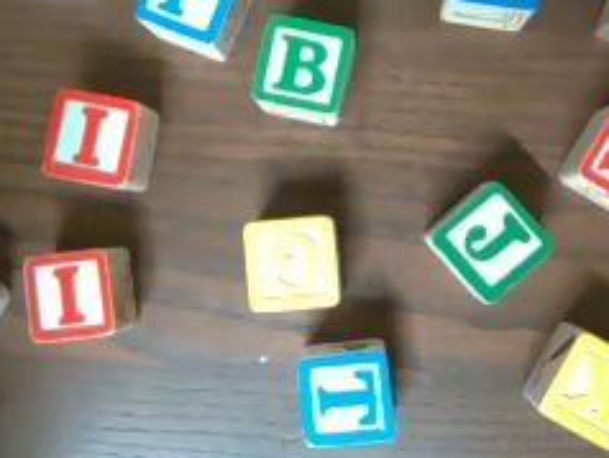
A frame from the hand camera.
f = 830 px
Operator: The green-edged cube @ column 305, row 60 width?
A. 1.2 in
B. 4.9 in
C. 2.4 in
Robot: A
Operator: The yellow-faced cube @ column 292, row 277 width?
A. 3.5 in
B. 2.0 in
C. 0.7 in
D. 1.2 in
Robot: D
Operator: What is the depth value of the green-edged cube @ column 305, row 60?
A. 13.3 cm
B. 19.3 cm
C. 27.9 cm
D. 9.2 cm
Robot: C
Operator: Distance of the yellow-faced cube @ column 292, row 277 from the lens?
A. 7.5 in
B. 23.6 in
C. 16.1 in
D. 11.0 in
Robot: D
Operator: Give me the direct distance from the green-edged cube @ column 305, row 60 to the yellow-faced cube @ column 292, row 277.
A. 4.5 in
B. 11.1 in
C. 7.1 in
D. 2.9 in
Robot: D
